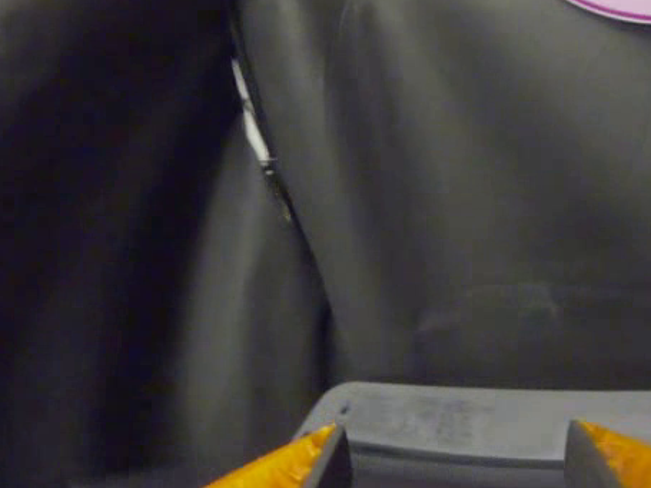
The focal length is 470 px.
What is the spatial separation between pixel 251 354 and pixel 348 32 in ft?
0.949

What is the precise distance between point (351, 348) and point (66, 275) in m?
0.244

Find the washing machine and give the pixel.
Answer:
(537, 427)

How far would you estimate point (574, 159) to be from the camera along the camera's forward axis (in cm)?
26.2

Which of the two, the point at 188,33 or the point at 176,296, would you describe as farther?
the point at 176,296

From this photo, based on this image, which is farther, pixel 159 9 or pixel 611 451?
pixel 159 9

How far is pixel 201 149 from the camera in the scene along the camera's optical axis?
332 mm

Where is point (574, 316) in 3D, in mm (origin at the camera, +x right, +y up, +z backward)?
(186, -65, -315)

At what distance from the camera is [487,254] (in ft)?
1.057

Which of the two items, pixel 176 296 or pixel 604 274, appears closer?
pixel 604 274

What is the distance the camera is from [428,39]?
10.36 inches

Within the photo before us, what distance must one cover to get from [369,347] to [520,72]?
27.4cm

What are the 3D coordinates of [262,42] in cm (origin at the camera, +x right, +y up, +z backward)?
(-5.0, 15.1, -28.6)

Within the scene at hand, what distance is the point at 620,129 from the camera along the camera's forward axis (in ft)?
0.782

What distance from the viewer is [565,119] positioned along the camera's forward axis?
252mm

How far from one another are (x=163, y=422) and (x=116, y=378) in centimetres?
6.0

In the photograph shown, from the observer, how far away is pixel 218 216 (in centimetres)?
34.6

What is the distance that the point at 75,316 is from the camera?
0.306 metres
